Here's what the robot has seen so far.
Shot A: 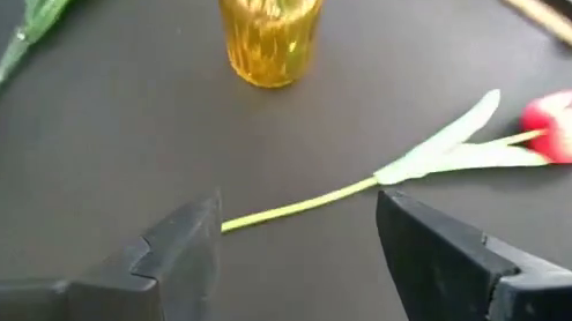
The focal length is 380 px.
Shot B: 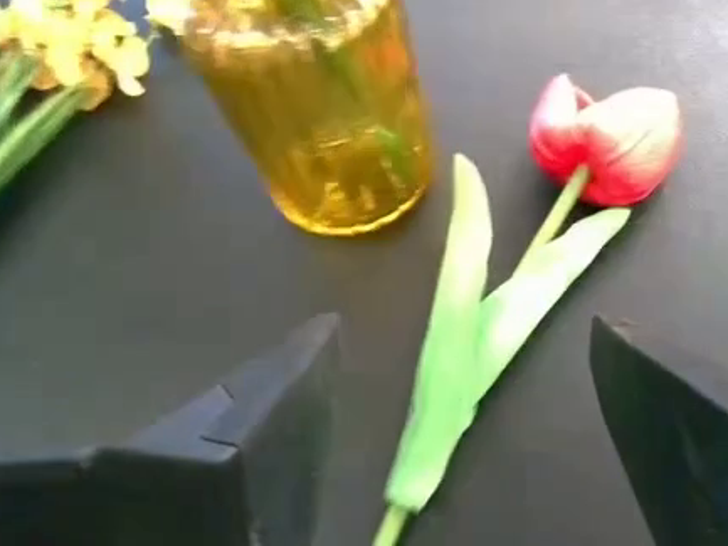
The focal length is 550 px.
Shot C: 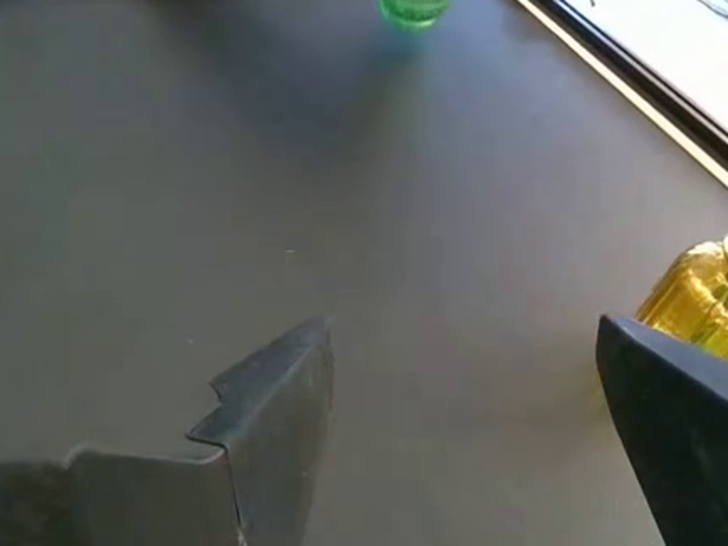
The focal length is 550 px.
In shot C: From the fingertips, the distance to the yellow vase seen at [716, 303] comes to 20.0 cm.
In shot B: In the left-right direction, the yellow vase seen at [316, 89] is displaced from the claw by 4.0 cm to the left.
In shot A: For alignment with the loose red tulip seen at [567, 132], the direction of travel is right.
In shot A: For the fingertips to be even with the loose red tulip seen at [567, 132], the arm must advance 12.9 cm.
